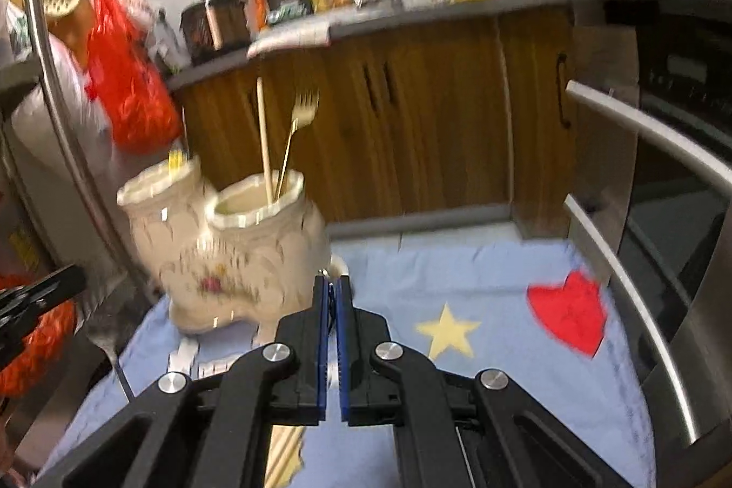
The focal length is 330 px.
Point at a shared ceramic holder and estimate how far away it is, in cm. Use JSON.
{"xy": [230, 253], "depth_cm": 23.5}
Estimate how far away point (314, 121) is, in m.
1.077
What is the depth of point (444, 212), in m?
1.150
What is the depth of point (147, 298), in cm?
56.4
